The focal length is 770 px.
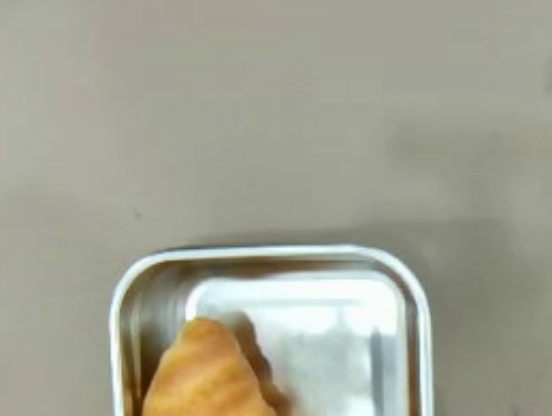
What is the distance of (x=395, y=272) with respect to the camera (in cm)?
31.7

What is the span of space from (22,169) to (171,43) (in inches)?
3.83

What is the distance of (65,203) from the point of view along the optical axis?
37.4 centimetres

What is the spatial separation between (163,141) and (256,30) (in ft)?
0.219

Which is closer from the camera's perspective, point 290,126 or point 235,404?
point 235,404

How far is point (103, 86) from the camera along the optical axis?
0.372 m

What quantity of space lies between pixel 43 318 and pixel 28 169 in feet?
0.242

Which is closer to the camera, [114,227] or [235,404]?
[235,404]

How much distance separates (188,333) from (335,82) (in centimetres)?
12.7

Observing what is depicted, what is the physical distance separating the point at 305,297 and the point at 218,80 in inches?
4.24

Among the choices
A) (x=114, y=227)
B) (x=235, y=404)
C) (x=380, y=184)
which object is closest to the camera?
(x=235, y=404)

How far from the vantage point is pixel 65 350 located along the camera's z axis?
1.219 ft

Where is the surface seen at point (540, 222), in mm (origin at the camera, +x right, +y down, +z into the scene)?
(113, 5, 323)

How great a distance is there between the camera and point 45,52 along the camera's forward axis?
38.0cm

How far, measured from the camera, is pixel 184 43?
0.363 m

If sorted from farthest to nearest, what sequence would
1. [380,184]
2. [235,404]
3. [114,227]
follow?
[114,227], [380,184], [235,404]

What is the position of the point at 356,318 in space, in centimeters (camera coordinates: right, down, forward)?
(3.5, 4.9, 33.8)

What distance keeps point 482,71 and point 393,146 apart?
52 millimetres

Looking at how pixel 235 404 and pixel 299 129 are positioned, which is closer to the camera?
pixel 235 404

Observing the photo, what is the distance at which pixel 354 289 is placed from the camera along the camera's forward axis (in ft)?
1.114

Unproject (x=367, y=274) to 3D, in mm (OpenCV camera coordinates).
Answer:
(40, 29, 338)

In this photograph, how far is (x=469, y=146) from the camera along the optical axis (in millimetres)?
331

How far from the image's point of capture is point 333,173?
0.344 meters
